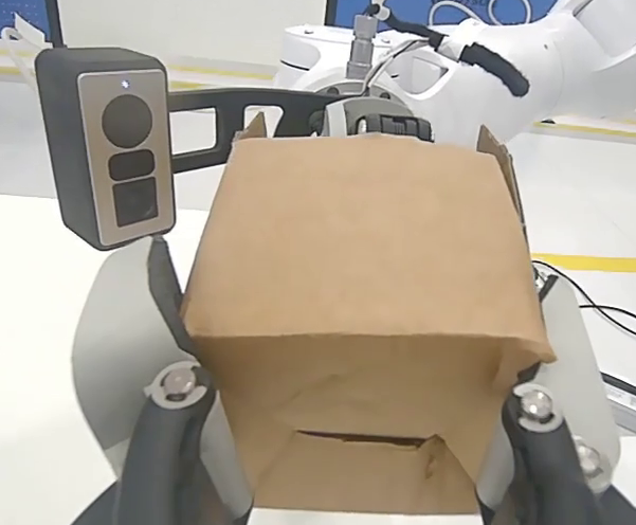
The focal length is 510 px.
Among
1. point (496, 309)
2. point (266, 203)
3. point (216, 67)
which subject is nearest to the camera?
point (496, 309)

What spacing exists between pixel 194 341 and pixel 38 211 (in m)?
0.604

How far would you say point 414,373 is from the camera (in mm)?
102

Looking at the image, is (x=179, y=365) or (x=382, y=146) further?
(x=382, y=146)

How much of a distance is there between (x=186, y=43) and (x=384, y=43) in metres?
2.885

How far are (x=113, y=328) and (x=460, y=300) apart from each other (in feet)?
0.216

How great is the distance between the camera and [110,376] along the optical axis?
3.56 inches

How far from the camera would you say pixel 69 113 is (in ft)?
0.565

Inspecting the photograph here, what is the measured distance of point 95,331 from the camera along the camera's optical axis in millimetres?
92

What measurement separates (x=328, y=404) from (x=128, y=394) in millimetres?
40

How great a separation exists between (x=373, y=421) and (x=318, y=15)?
117.57 inches

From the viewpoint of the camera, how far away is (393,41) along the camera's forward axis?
0.249m

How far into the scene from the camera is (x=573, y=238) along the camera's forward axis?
1.974 meters

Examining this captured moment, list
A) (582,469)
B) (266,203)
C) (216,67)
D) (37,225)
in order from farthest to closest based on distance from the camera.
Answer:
(216,67) → (37,225) → (266,203) → (582,469)

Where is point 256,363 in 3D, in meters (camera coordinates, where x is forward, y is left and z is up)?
(0.101, 0.012, -0.020)

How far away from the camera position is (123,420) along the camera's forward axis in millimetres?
91

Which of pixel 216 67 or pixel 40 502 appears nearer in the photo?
pixel 40 502

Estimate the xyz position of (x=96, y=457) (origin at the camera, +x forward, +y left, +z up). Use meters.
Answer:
(0.363, 0.157, -0.139)

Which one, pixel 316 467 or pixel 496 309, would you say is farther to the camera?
pixel 316 467

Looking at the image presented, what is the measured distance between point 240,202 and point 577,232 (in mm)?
2195

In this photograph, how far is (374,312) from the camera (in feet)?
0.327

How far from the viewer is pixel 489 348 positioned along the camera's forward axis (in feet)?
0.317

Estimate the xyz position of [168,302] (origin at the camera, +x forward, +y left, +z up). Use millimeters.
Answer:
(100, 29, -8)
